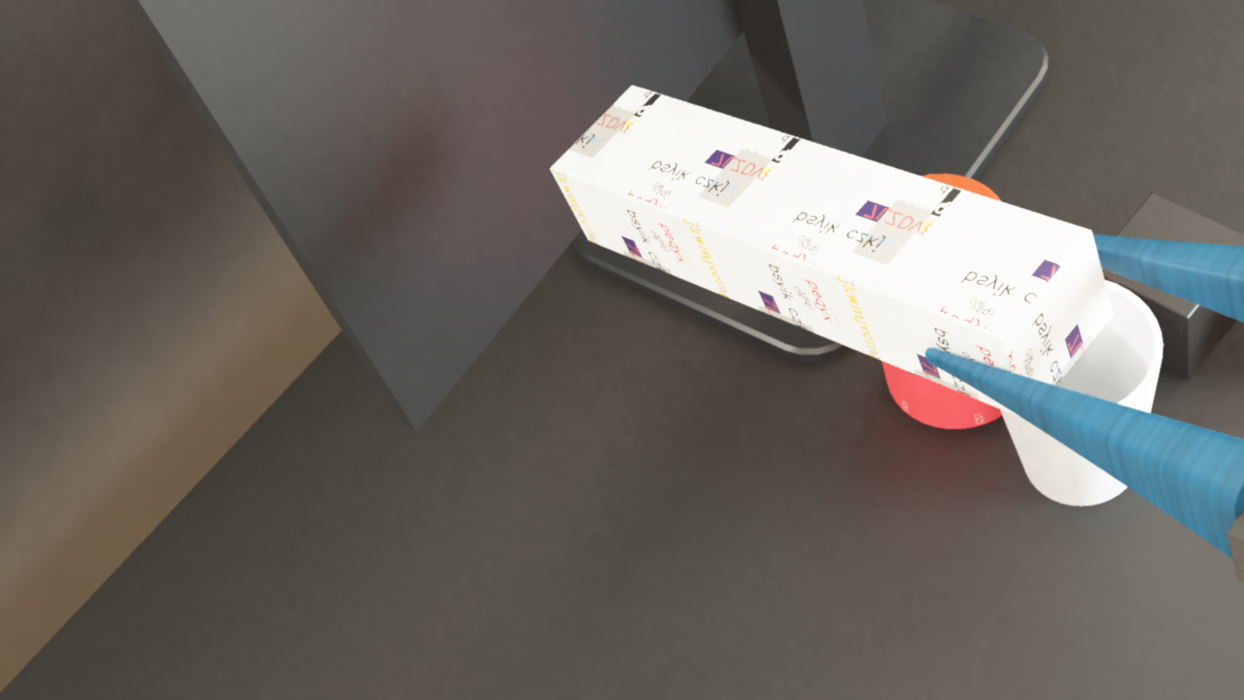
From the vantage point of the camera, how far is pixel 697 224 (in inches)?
22.41

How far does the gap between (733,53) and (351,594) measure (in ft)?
1.144

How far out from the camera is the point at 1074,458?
73.3 centimetres

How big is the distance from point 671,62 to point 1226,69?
0.294 m

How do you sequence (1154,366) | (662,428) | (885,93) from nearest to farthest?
(1154,366) → (662,428) → (885,93)

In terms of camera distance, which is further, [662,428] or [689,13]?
[662,428]

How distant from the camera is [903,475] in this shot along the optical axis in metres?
0.807

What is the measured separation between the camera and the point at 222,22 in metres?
0.573

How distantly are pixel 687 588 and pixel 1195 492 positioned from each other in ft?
1.247

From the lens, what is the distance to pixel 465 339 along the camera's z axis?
74.1cm

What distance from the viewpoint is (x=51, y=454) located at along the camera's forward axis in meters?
0.903

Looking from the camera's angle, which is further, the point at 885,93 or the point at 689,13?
the point at 885,93

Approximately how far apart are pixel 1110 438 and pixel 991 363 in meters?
0.049

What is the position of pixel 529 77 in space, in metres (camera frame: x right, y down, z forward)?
(-0.036, -0.106, 0.709)

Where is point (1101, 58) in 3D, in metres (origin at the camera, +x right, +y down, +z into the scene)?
(0.241, -0.146, 0.912)

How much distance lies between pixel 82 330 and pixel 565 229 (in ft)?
0.880

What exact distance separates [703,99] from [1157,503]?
0.521 metres

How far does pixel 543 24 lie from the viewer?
70.3cm

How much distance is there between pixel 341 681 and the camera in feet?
2.689

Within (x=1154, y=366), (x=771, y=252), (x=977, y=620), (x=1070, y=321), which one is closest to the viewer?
(x=1070, y=321)

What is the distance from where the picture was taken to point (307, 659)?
32.69 inches

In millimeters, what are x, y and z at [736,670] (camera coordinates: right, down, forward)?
(49, 136, 774)

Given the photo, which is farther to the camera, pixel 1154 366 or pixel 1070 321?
pixel 1154 366
